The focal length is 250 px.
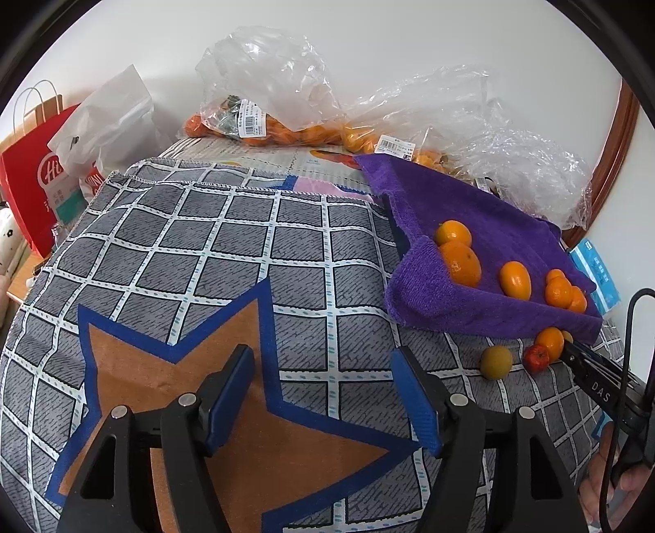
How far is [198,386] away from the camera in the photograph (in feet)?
0.326

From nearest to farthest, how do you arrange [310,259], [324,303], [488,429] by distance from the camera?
[488,429]
[324,303]
[310,259]

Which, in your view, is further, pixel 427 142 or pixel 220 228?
pixel 427 142

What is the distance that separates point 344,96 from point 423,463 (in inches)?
18.77

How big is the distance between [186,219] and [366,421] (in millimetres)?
186

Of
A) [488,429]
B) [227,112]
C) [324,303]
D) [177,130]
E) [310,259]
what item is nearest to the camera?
[488,429]

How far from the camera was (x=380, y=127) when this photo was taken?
1.052 ft

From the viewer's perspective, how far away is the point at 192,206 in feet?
0.608

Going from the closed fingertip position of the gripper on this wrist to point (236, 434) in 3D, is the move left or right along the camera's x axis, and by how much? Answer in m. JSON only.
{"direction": "left", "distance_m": 0.038}

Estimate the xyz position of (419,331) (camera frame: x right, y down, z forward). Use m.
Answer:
(0.061, 0.029, 0.150)

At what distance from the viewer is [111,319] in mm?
104

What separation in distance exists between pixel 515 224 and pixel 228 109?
0.442 metres

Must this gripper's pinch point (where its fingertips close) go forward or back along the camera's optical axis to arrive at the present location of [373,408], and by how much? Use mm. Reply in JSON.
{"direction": "back", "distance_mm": 19}

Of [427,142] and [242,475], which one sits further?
[427,142]

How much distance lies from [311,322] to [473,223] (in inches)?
10.23

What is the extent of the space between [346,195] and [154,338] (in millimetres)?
207

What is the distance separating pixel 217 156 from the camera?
251 mm

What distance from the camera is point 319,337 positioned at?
132mm

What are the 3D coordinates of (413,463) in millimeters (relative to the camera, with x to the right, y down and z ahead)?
(44, 86, 94)

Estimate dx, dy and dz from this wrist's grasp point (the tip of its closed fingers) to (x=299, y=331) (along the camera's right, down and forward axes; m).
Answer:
(-0.012, -0.010, 0.001)

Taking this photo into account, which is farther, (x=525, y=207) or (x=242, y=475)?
(x=525, y=207)

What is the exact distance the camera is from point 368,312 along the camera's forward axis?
0.475 ft

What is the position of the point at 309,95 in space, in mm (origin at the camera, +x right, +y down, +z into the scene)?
(-14, -192, 202)

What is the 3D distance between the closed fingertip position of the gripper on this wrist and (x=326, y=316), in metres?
0.020

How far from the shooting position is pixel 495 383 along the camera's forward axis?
0.439 ft

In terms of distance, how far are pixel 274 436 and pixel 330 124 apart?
1.300 ft

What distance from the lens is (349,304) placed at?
0.148m
